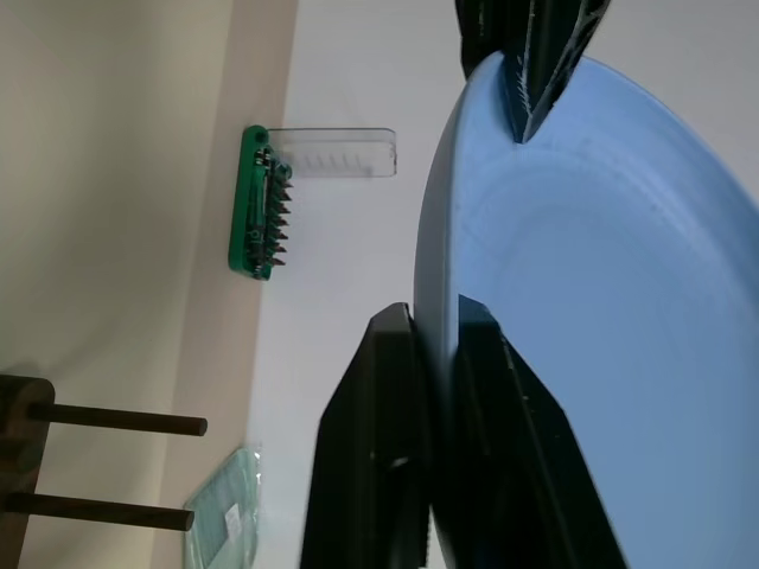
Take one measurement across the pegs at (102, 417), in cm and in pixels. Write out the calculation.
Real size ≈ 7.8 cm
Opposite edges: (27, 410), (207, 427)
Size in the image = √((207 - 27)² + (427 - 410)²) = 181 px
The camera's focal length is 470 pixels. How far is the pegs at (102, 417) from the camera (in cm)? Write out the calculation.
Depth = focal length · real size / size in the image = 470 · 7.8 / 181 = 20.3 cm
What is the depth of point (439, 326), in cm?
7.3
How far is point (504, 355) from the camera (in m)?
0.07
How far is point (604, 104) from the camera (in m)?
0.16
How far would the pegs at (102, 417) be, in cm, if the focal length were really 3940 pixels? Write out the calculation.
Depth = focal length · real size / size in the image = 3940 · 7.8 / 181 = 169.8 cm
